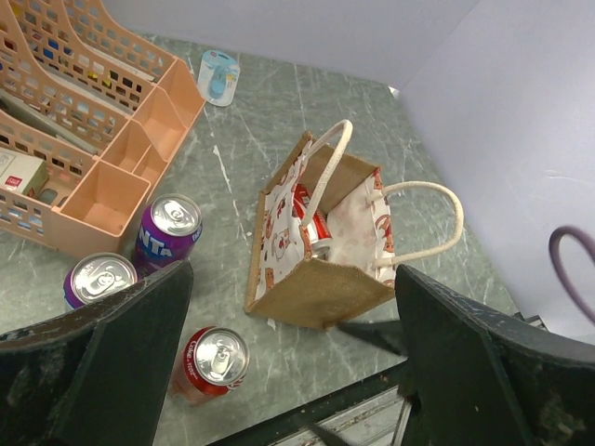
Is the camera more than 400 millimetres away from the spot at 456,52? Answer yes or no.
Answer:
yes
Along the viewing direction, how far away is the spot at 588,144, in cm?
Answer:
72.1 centimetres from the camera.
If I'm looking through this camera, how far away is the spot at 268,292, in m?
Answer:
0.454 metres, roughly.
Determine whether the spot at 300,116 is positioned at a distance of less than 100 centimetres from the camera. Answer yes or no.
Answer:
yes
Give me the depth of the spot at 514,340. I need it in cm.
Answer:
Depth: 7.6 centimetres.
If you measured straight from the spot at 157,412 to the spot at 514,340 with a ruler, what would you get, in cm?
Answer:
I get 10.2 centimetres.
